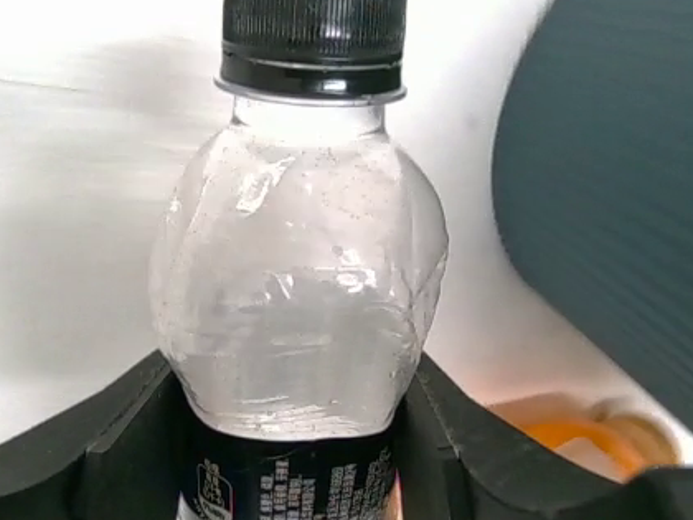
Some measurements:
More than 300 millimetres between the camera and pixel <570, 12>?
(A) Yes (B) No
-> (B) No
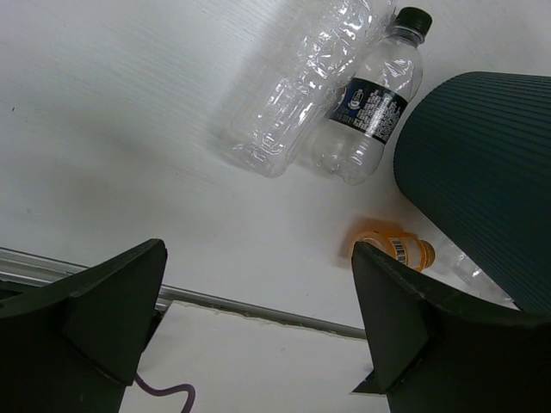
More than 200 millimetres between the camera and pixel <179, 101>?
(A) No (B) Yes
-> (B) Yes
